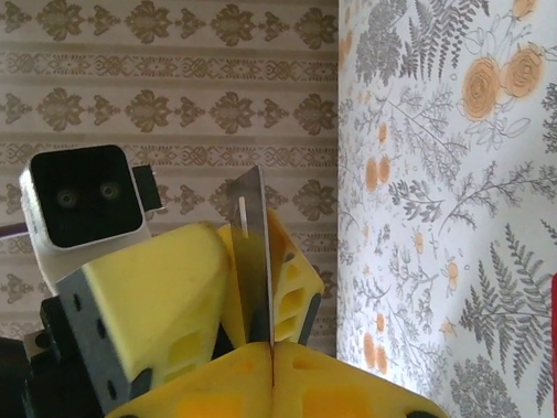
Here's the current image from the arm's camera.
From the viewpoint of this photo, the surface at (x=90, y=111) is 67 centimetres away.
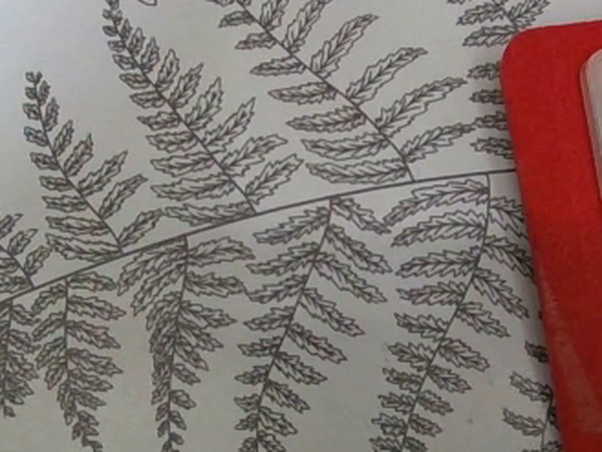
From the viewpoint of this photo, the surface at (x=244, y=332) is 11 centimetres away.
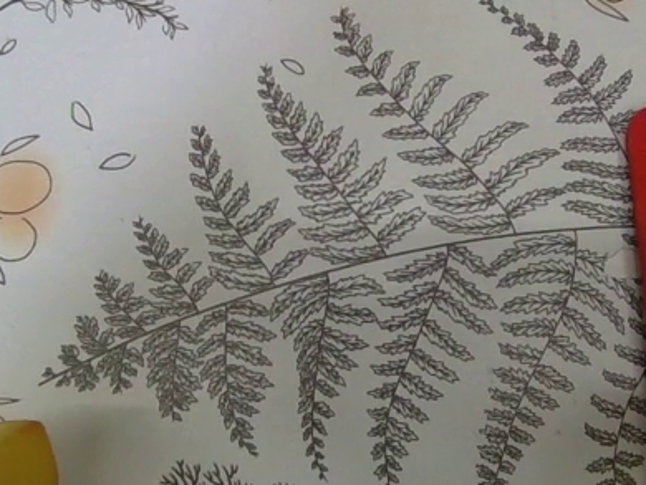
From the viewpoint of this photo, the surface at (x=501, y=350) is 12 centimetres away.
